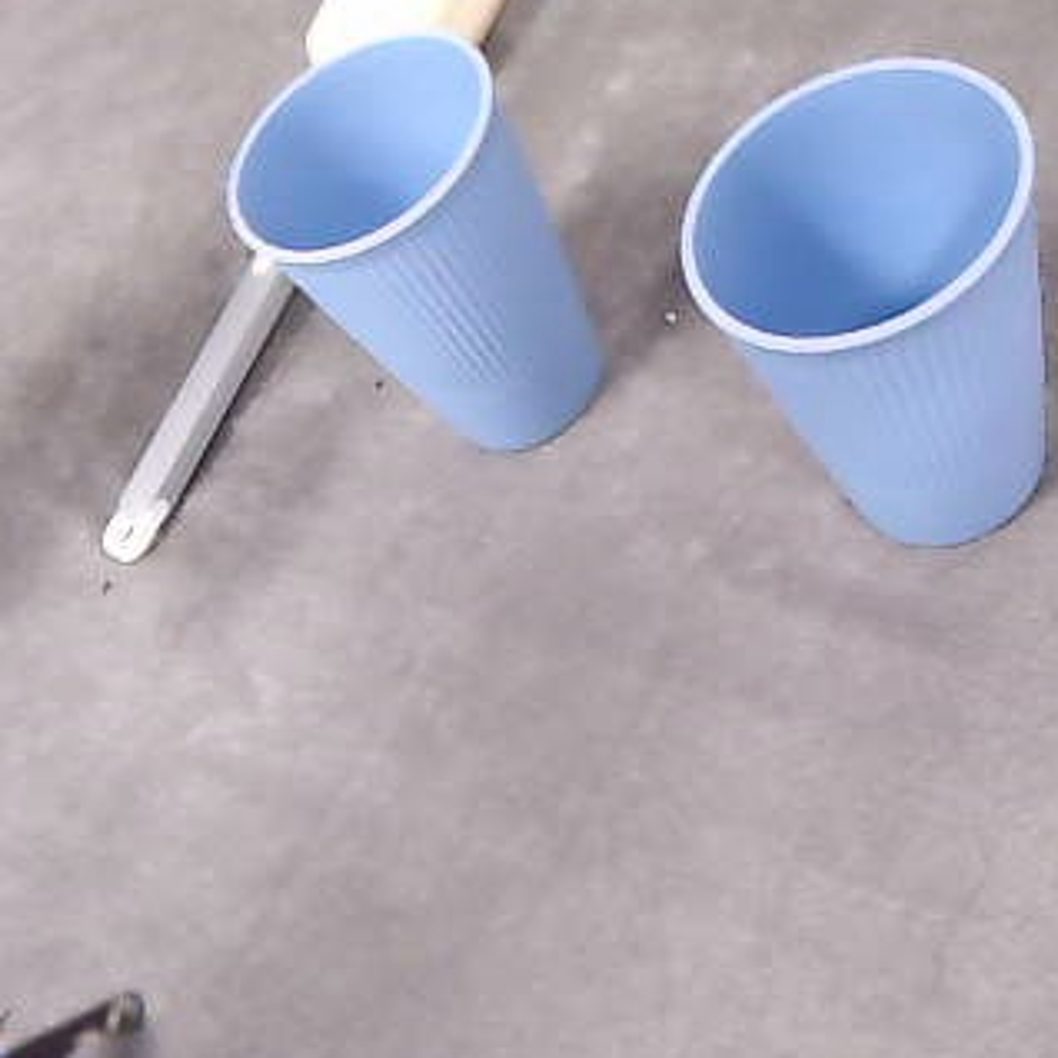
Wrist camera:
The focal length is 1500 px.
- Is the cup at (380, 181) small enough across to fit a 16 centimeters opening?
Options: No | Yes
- Yes
